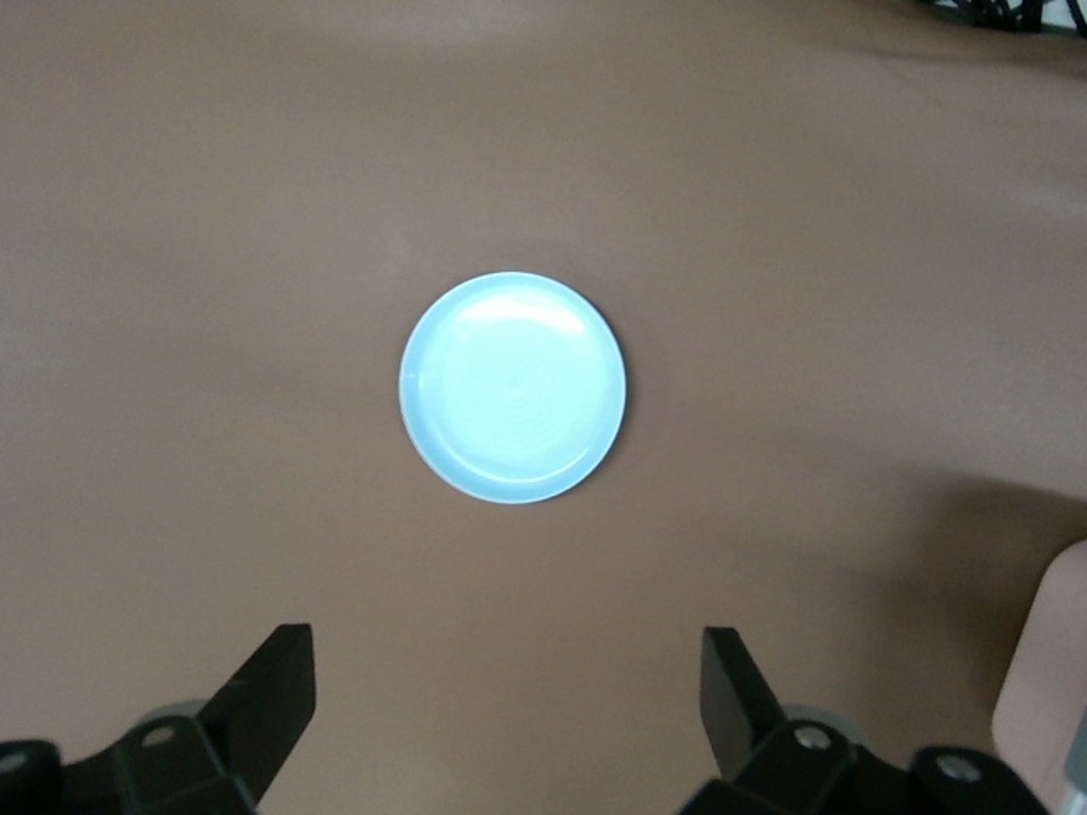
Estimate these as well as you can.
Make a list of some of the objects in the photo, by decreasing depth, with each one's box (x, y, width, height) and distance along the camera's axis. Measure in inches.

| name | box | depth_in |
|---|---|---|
| light blue plate | [399, 272, 228, 232] | 21.2 |
| pink plastic object | [992, 542, 95, 270] | 16.9 |

